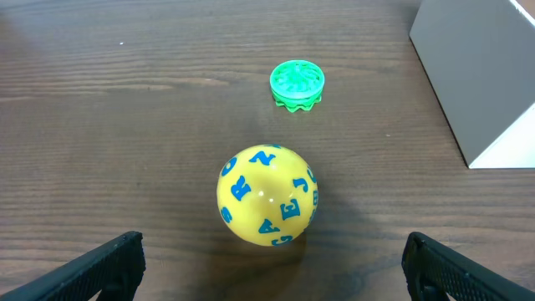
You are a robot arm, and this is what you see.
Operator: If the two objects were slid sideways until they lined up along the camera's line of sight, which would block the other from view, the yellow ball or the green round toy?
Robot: the yellow ball
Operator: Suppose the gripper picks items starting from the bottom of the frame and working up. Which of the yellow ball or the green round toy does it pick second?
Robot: the green round toy
